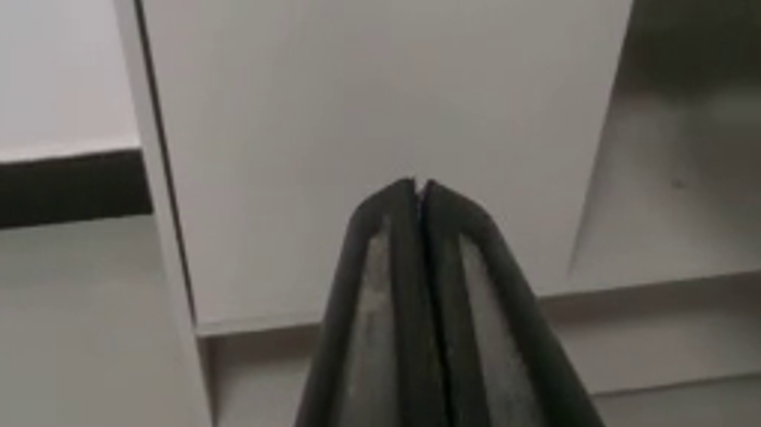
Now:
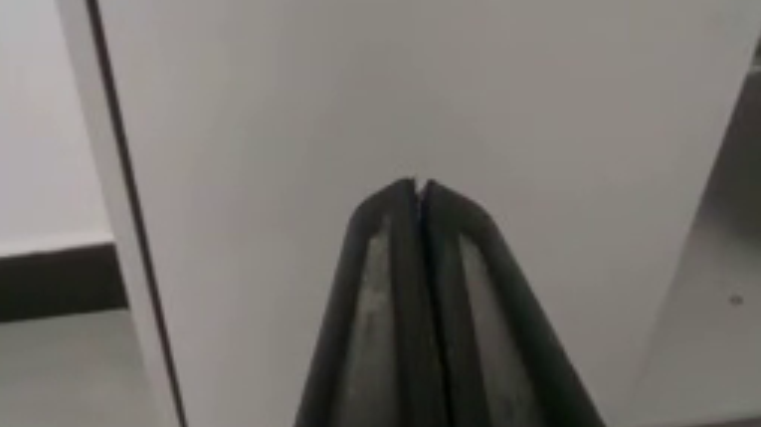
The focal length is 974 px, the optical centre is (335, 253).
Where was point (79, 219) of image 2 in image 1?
[106, 127]
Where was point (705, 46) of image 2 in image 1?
out of view
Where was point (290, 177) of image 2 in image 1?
[280, 18]
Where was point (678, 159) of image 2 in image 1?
[600, 15]
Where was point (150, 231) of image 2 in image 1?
[165, 64]
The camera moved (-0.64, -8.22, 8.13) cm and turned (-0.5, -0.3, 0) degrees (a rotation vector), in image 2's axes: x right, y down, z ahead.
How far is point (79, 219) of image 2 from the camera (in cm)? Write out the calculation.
In image 1: (106, 127)
Lens distortion: small
Corrected for the turn = (106, 127) rotated by (0.5, 0.3, 0) degrees = (111, 119)
Disparity in y = 119 − 219 = -100 px
Pixels from centre = 119 − 253 = -134 px
Depth = (focal length × move down − pixels from centre × move ahead) / disparity = (974 × (-8.22) − (-134) × 8.13) / (-100) = (-8006.28 − (-1089.42)) / (-100) = -6916.86 / (-100) = 69.2 cm
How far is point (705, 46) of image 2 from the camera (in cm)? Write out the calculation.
In image 1: out of view, so can't triangulate
Estimated depth ≈ 34.9 cm
